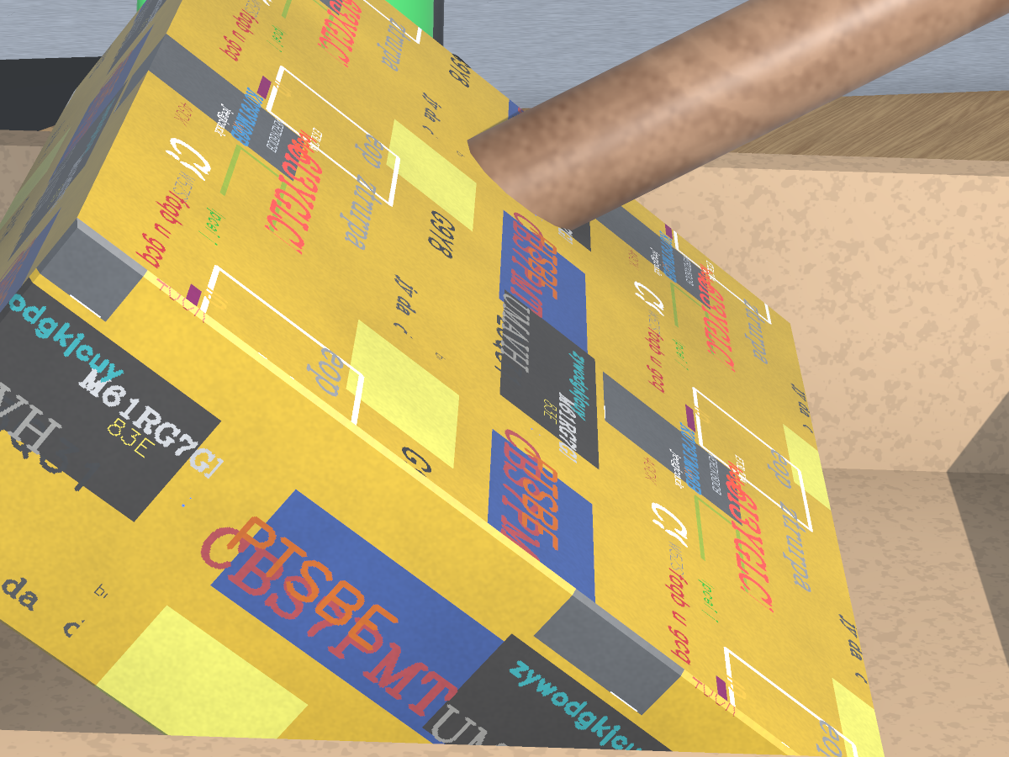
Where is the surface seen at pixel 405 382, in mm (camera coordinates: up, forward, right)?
(-1, 379, -14)

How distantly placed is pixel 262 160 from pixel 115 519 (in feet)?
0.24

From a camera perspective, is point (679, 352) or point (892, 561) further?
point (892, 561)

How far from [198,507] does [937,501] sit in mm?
261

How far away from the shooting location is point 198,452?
0.36 m

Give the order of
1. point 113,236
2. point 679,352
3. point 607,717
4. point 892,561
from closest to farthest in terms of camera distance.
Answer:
1. point 113,236
2. point 607,717
3. point 679,352
4. point 892,561

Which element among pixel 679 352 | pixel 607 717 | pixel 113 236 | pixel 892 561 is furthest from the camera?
pixel 892 561

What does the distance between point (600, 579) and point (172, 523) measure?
0.06 m

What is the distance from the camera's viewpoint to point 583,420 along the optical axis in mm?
419

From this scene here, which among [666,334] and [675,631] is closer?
[675,631]

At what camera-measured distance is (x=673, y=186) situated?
0.57 metres

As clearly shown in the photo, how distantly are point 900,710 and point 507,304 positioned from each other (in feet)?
0.40

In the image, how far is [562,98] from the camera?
0.49 meters

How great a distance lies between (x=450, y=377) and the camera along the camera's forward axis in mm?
393

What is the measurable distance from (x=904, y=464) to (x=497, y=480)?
0.781ft

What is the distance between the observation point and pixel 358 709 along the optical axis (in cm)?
37.2

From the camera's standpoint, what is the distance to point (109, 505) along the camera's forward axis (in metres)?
0.36

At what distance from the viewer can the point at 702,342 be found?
1.639 ft

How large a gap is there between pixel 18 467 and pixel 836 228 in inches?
10.22

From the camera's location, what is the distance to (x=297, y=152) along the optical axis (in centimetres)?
42.2

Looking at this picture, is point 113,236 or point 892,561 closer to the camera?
point 113,236

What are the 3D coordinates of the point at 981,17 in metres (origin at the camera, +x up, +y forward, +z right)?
(0.069, 0.495, 0.091)

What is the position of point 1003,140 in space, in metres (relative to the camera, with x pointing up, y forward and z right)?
(0.287, 3.122, 0.603)
